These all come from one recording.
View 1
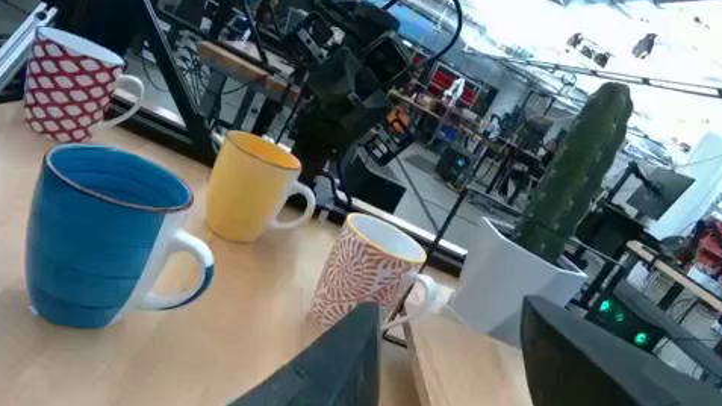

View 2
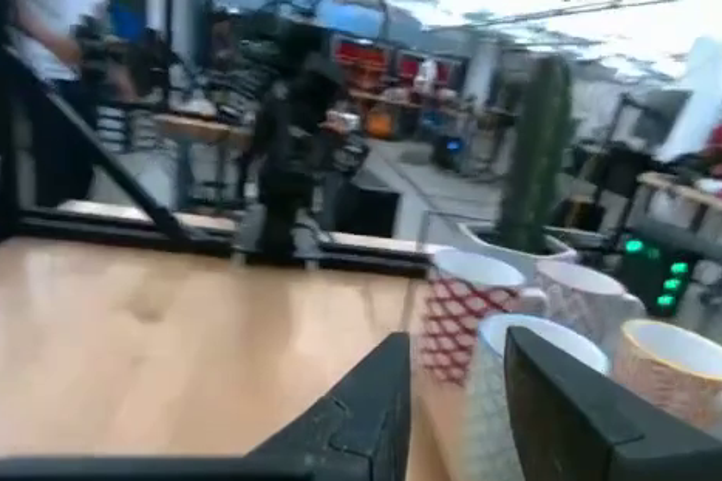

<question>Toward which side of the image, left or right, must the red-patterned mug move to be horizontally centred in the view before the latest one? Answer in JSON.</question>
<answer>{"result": "right"}</answer>
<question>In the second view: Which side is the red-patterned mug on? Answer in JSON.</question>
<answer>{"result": "right"}</answer>
